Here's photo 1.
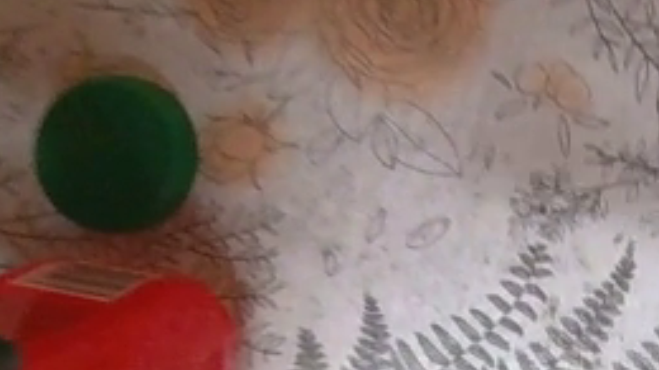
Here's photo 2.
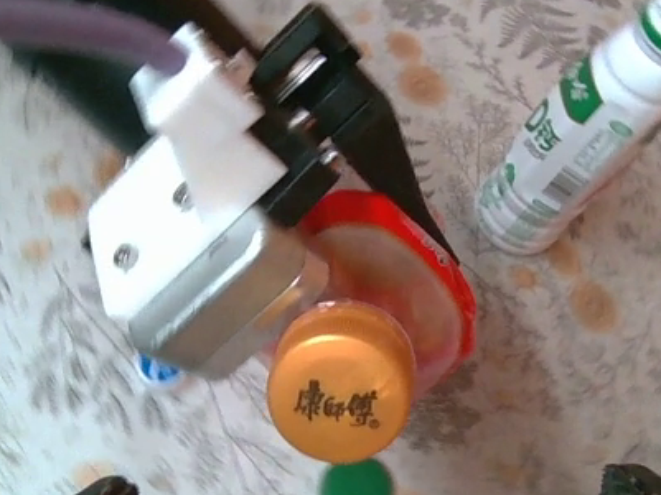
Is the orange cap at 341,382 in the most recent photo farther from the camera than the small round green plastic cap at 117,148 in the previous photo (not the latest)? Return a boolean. False
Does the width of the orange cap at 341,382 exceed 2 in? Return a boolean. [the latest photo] False
